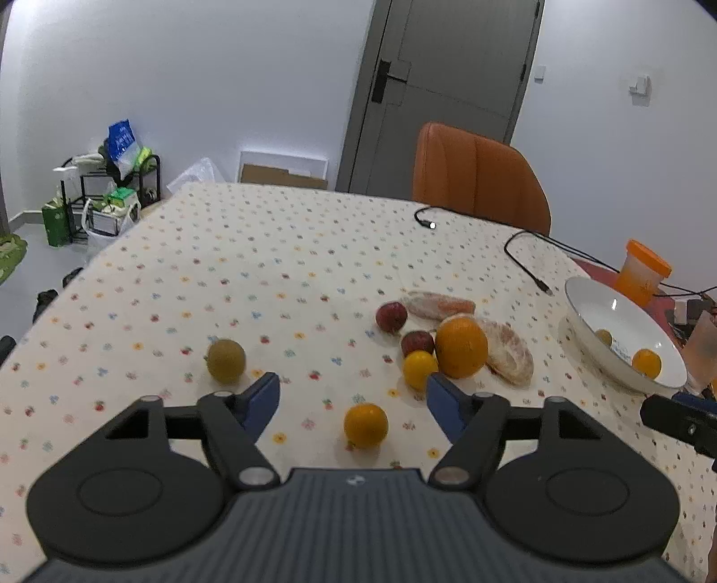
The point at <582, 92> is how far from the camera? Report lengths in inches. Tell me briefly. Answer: 39.0 inches or so.
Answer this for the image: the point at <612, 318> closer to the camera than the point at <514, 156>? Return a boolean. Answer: True
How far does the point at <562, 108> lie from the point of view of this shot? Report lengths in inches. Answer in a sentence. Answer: That's 45.0 inches.
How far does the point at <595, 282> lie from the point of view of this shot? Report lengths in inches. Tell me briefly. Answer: Somewhere near 15.1 inches.
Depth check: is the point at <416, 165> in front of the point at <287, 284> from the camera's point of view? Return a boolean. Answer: False
